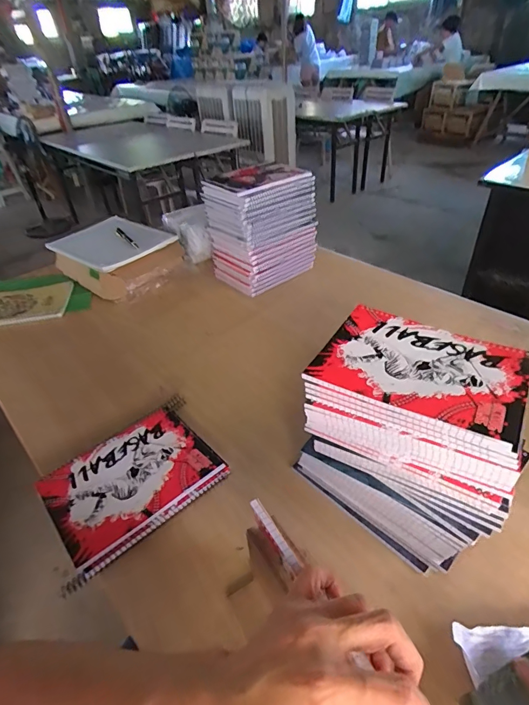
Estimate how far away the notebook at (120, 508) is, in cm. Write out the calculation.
Opposite edges: (62, 586), (229, 471)
Real size ~ 26.4 cm
Size in pixels = sqrt((229 - 62)**2 + (586 - 471)**2) = 203 px
Focal length ~ 410 px
Distance from the camera = focal length * real size / size in pixels = 410 * 26.4 / 203 = 53.3 cm
